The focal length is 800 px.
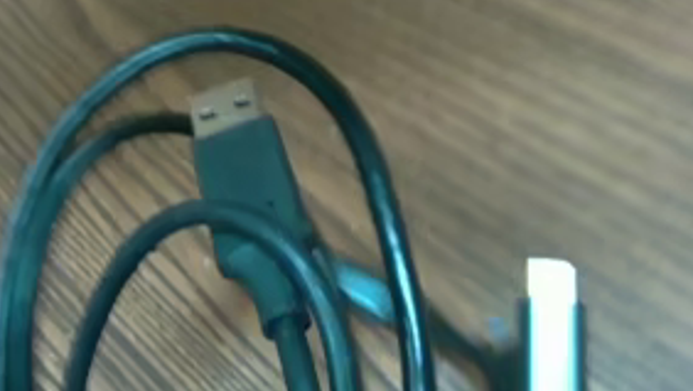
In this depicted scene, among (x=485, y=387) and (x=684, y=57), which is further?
(x=684, y=57)

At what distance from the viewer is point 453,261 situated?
0.710ft

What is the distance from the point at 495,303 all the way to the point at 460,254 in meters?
0.017

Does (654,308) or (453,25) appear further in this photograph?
(453,25)

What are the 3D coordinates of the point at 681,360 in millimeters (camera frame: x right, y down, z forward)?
(83, 41, 196)

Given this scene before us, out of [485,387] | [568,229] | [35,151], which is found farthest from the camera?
[35,151]

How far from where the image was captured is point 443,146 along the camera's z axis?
238 millimetres

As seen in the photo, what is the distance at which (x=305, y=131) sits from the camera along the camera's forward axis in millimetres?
245

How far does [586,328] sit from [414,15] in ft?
0.396

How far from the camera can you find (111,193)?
23.8 cm

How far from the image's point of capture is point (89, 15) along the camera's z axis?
0.920 ft

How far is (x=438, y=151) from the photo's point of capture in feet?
0.778

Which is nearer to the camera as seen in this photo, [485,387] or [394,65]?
[485,387]

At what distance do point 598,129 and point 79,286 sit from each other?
0.513ft

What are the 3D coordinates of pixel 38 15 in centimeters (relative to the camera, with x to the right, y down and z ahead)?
(-10.9, -6.4, 28.3)

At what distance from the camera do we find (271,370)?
204 millimetres

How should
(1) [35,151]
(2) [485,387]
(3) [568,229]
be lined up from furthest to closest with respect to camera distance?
(1) [35,151] > (3) [568,229] > (2) [485,387]

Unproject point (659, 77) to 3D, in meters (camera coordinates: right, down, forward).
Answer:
(0.097, -0.036, 0.246)

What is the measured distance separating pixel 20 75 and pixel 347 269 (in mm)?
135

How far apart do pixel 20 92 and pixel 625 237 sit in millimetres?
195

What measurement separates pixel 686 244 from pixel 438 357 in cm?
7.5

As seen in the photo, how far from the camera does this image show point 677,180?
0.740 feet

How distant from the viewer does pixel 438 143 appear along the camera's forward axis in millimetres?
238
